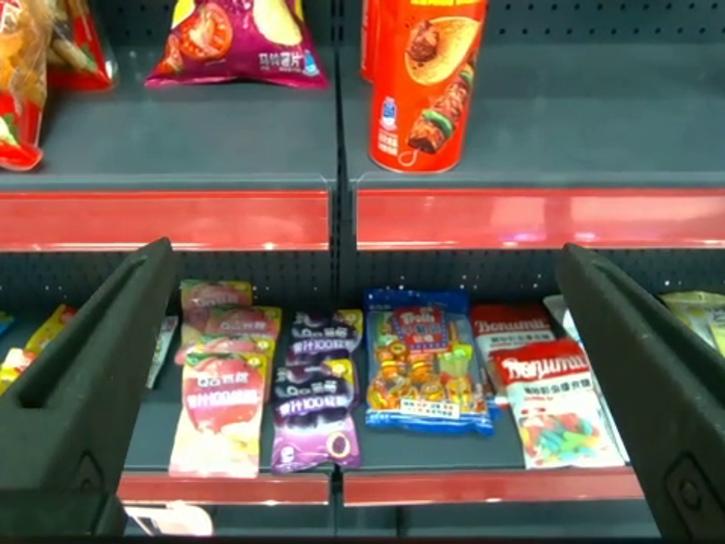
Between pixel 561,156 and the red can at 420,83, the one more in the foreground is the red can at 420,83.
Of the two, pixel 117,204 and pixel 369,319, the farther is pixel 369,319.
Seen from the camera, of pixel 159,422 and pixel 505,141 the further one is pixel 159,422.
Seen from the camera, pixel 249,61 lies at a depth of 44.2 cm.
Pixel 43,192 is at a depth of 32.0 cm.
The distance separating the red can at 420,83 and pixel 117,204 is roughly 21.0 cm.
